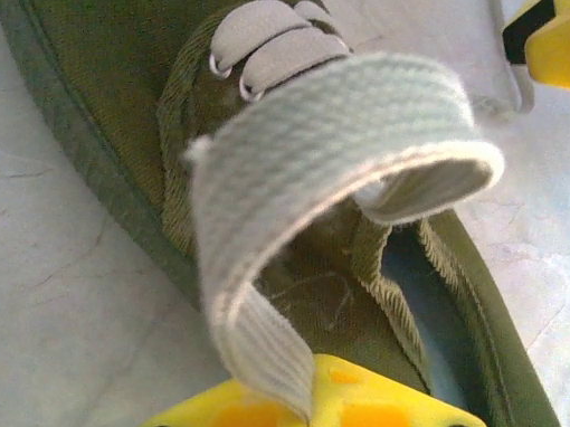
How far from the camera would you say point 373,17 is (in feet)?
0.781

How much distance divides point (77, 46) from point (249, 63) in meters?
0.038

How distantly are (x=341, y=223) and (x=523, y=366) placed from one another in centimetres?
8.5

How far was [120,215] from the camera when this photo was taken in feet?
0.361

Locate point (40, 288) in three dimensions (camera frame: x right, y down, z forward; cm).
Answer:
(-6.0, 1.9, 11.0)

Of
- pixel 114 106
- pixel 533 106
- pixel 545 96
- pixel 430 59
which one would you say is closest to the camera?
pixel 114 106

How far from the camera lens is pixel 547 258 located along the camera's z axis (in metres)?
0.275

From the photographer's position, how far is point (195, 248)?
0.321ft

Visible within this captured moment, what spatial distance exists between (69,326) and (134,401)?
0.025 m

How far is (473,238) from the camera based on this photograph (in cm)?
23.1

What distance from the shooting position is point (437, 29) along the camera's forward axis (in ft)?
0.917

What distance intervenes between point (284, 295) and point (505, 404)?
8.1 centimetres

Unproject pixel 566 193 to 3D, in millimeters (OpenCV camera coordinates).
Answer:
(217, -15, 327)

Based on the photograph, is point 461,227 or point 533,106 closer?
point 461,227

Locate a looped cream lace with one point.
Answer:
[334, 102]

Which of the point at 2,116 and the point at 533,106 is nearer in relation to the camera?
the point at 2,116

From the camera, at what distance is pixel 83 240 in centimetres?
11.9

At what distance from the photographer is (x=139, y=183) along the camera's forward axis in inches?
3.81
